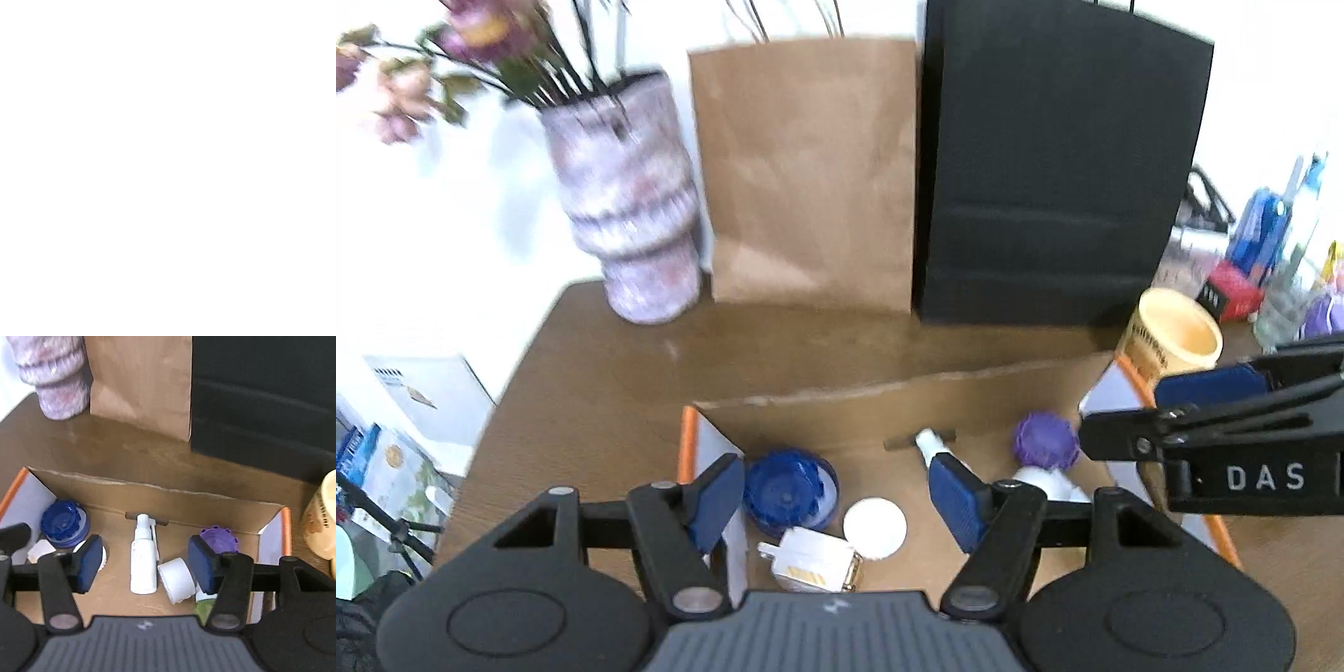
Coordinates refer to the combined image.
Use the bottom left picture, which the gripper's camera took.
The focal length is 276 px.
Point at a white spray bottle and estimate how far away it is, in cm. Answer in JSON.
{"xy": [143, 555], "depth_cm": 29.5}
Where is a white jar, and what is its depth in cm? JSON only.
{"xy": [177, 579], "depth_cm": 26.0}
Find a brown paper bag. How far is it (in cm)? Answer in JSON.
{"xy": [142, 350], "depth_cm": 37.4}
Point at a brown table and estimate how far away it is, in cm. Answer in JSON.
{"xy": [108, 446], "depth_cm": 45.4}
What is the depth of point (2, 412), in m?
0.81
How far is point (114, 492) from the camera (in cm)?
33.2
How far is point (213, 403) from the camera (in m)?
0.35
